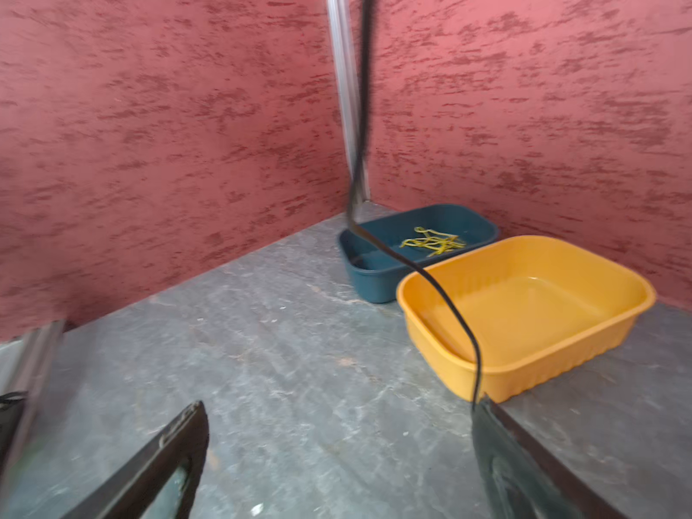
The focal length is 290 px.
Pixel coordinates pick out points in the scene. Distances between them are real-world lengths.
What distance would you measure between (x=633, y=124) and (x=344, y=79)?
56.4 centimetres

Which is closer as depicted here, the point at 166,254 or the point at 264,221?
the point at 166,254

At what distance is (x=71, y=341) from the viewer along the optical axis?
1.603ft

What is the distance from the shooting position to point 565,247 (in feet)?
1.29

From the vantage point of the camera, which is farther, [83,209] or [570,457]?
[83,209]

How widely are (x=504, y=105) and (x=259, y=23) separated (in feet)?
1.64

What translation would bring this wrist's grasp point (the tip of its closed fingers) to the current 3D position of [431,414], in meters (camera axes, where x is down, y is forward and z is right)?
(0.099, 0.209, 0.091)

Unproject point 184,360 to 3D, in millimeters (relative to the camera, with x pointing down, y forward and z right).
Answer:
(136, 417, -233)

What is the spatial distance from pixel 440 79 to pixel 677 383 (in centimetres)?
50.0

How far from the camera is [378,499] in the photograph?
252 mm

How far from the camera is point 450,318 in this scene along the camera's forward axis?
40.3 cm

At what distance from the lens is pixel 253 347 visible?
0.42 m

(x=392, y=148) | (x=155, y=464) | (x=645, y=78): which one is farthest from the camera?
(x=392, y=148)

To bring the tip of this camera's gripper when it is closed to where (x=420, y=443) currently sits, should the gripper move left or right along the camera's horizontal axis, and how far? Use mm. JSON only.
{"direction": "right", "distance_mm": 74}

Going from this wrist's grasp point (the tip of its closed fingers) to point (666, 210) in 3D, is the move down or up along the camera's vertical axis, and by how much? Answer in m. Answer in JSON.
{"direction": "up", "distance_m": 0.103}

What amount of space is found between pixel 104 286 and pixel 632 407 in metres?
0.82

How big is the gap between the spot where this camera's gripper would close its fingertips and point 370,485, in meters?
0.22

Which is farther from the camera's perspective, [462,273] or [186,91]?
[186,91]

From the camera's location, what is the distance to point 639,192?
0.37 meters

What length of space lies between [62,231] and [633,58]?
87.2 centimetres

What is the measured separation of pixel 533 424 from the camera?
283 mm

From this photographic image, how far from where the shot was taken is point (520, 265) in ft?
1.42

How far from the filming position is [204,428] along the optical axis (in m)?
0.09

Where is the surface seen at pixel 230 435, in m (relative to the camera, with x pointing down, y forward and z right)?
(0.178, 0.315, -0.125)

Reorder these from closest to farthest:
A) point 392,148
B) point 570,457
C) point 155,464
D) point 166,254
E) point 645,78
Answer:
point 155,464, point 570,457, point 645,78, point 166,254, point 392,148

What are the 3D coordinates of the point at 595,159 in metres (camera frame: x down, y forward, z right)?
(-0.124, 0.393, 0.328)

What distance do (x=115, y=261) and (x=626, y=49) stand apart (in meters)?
0.85
